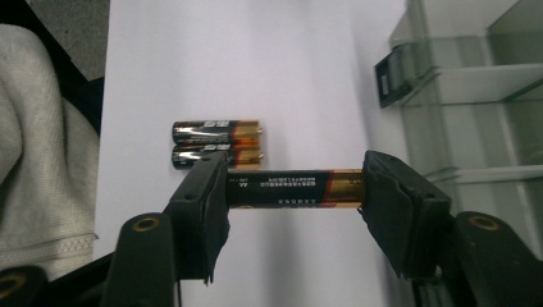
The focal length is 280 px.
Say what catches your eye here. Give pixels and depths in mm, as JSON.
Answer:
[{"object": "AA battery", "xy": [288, 188], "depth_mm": 83}]

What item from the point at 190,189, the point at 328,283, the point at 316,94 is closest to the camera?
the point at 190,189

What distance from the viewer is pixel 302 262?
0.498 ft

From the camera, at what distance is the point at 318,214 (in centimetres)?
15.8

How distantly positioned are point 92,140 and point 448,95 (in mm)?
261

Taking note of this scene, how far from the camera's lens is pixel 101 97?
293mm

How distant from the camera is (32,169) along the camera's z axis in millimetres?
181

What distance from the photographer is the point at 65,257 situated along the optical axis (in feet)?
0.56

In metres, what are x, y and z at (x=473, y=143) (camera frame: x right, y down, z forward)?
(0.120, -0.006, 0.164)

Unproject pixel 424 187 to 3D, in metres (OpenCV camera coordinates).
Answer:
(0.038, 0.008, 0.068)

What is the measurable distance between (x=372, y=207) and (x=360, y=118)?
0.323 feet

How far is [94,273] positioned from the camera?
61mm

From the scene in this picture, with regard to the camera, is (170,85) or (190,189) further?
(170,85)

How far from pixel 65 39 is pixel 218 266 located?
1126mm

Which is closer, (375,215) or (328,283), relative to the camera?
(375,215)

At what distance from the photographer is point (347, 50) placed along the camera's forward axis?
18.0 cm

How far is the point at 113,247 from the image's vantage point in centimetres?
15.6

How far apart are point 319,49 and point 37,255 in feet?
0.72
